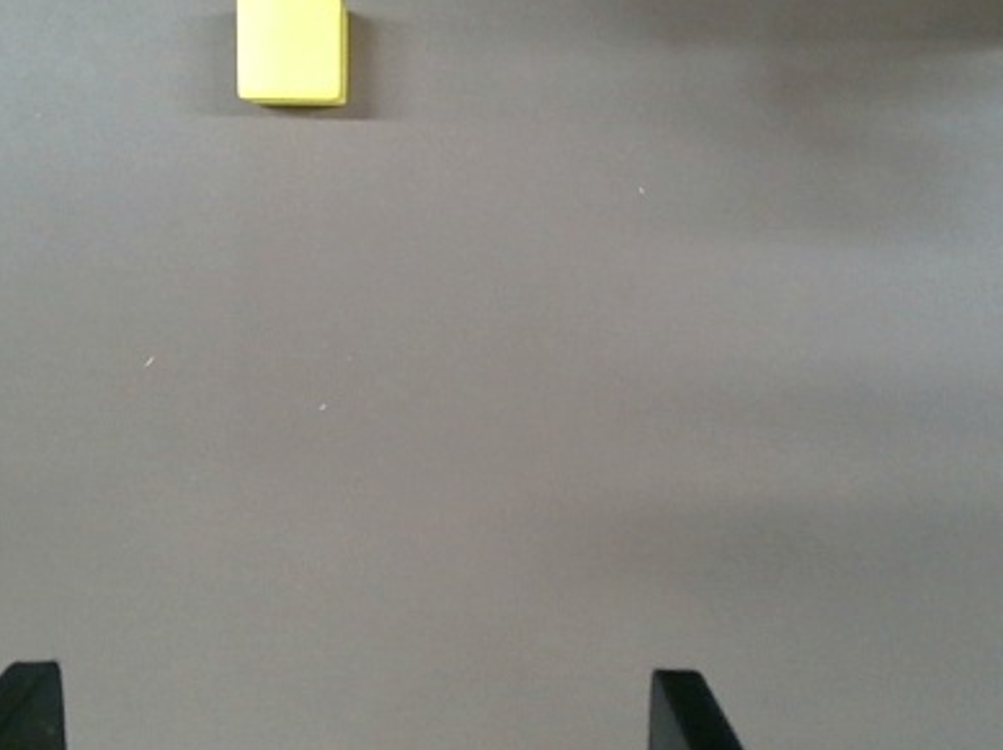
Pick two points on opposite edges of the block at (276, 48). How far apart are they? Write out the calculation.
Real span ≈ 5.2 cm
Opposite edges: (238, 48), (346, 48)
Apparent span = 346 - 238 = 108 px
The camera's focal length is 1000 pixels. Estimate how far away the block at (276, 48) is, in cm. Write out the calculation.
Distance = focal length × real span / apparent span = 1000 × 5.2 / 108 = 48.1 cm
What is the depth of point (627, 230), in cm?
53.8
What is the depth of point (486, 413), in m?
0.555
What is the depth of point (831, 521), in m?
0.564
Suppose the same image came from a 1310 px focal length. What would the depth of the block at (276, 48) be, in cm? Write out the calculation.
Distance = focal length × real span / apparent span = 1310 × 5.2 / 108 = 63.1 cm
